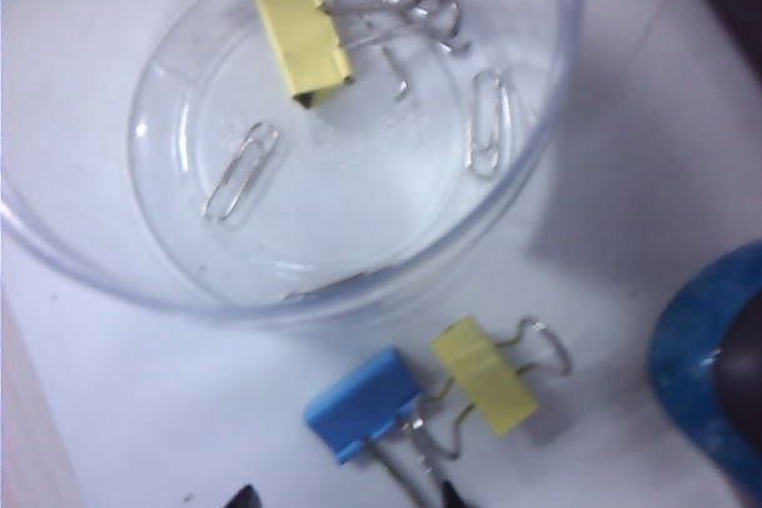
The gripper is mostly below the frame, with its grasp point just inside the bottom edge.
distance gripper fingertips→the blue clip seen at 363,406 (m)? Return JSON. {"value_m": 0.036}
